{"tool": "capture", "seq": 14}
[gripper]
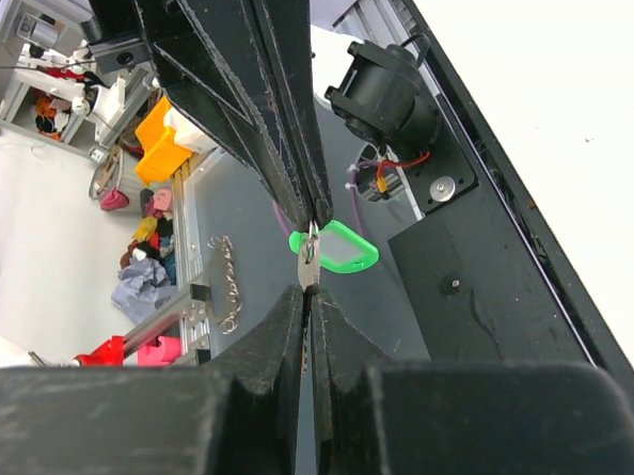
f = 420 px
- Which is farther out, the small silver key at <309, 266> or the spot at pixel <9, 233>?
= spot at pixel <9, 233>
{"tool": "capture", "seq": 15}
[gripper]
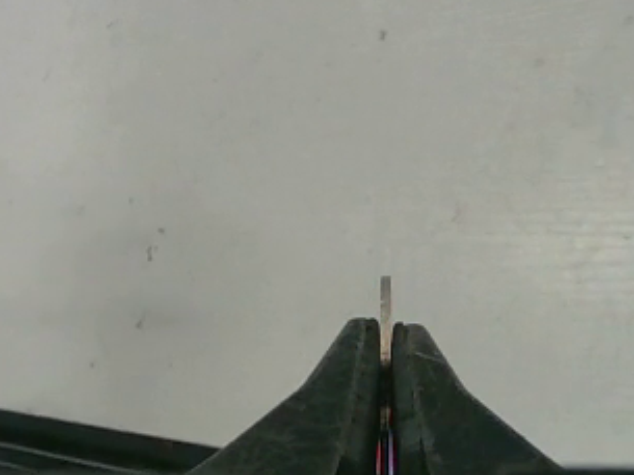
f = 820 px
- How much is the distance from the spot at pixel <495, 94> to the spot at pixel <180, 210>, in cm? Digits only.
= 22
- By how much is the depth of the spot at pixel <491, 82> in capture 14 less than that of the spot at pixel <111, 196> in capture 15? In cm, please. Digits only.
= 9
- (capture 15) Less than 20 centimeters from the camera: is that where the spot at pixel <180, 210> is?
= No.
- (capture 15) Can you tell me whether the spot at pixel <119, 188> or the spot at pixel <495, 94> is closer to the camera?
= spot at pixel <495, 94>
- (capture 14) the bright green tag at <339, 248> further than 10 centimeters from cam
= Yes.
